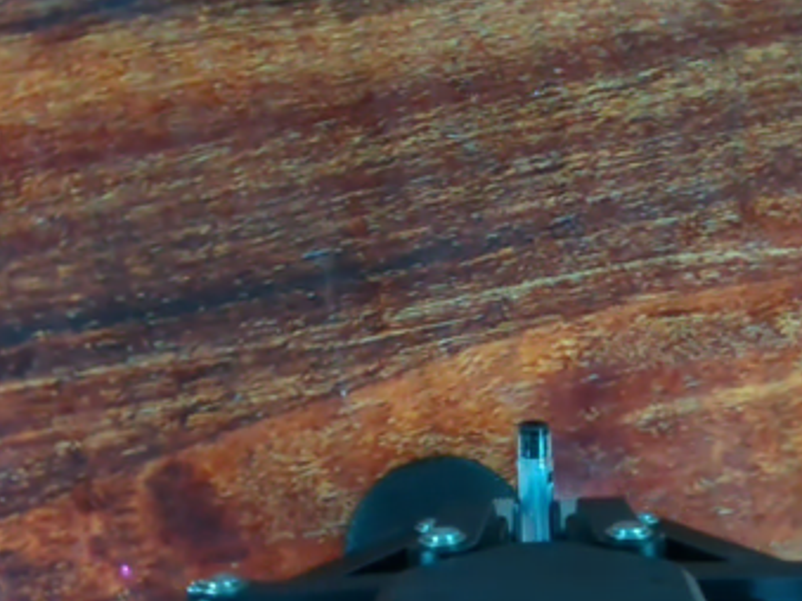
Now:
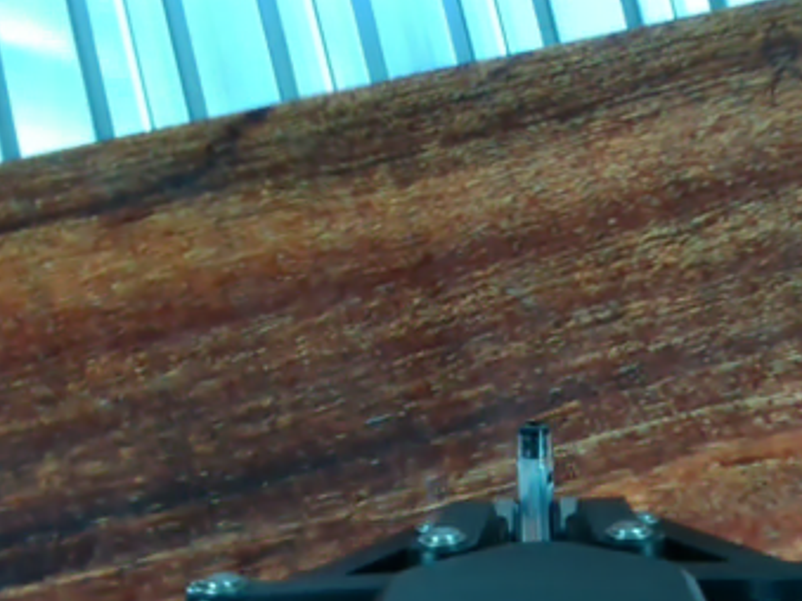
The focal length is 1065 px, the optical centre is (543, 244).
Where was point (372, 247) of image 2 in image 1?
[313, 82]
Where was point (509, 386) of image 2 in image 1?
[446, 229]
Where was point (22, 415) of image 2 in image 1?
out of view
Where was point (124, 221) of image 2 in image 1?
[59, 39]
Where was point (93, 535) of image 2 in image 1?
[31, 348]
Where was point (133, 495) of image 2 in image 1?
[71, 312]
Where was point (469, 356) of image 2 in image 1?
[408, 197]
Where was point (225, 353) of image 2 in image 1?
[162, 180]
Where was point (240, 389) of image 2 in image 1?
[176, 215]
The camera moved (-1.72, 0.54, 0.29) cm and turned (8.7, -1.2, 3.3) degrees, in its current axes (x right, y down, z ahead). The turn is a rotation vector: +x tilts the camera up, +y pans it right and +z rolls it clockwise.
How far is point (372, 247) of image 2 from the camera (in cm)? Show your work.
In image 1: (313, 82)
Lens distortion: small
Corrected for the turn = (313, 82) rotated by (-8.7, 1.2, -3.3) degrees = (334, 258)
Parallax in x = 334 - 372 = -38 px
Pixels from centre = 334 - 543 = -209 px
Depth = (focal length * move right - pixels from centre * move ahead) / parallax = (1065 * (-1.72) - (-209) * 0.29) / (-38) = (-1831.8 - (-60.61)) / (-38) = -1771.19 / (-38) = 46.6 cm
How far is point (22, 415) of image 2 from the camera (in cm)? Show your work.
In image 1: out of view, so can't triangulate
Depth ~ 45.4 cm
